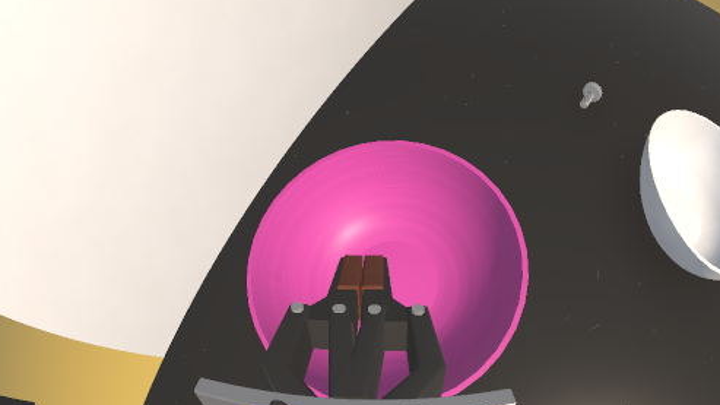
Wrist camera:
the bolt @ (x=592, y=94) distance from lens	222 millimeters
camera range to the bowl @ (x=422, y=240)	209 millimeters
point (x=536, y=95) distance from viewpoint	249 millimeters
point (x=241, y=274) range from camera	234 millimeters
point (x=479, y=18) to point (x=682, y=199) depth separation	159 millimeters
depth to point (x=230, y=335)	212 millimeters
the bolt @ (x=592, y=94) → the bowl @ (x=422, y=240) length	214 millimeters
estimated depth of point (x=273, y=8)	366 millimeters
